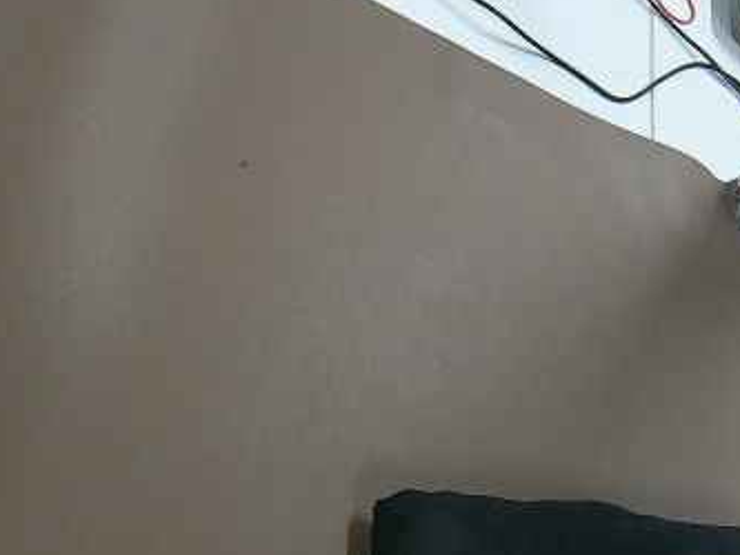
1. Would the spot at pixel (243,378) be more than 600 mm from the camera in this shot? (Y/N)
N
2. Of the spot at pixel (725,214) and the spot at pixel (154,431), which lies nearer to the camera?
the spot at pixel (154,431)
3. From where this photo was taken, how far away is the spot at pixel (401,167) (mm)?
around 431 mm
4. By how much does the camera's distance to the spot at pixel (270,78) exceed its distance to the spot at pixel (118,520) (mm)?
around 110 mm
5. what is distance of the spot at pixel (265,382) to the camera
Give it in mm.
around 354 mm
